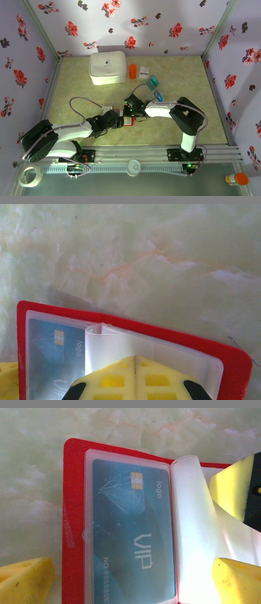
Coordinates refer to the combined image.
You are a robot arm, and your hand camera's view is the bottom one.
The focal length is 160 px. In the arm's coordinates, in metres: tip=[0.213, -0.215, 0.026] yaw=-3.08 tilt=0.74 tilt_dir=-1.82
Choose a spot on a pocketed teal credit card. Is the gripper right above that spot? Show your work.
Pocketed teal credit card: pixel (130, 530)
Going straight down, the gripper lands at: (132, 556)
Gap right in the image ≈ -0.002 m
Gap up in the image ≈ 0.015 m
Image right, in the arm's axes = (cos(yaw), sin(yaw)) = (cos(-3.08), sin(-3.08)) = (-0.998, -0.062)
Image up, in the arm's axes = (-sin(yaw), cos(yaw)) = (0.062, -0.998)
Move = gap right · image right + gap up · image up = -0.002 · (-0.998, -0.062) + 0.015 · (0.062, -0.998) = (0.003, -0.015) m
Target = tip + move = (0.213, -0.215) + (0.003, -0.015) = (0.216, -0.230) m
Length of the move = √(0.003² + (-0.015)²) = 0.015 m
Lined up (within 0.02 m)? 0.015 < 0.02, so yes
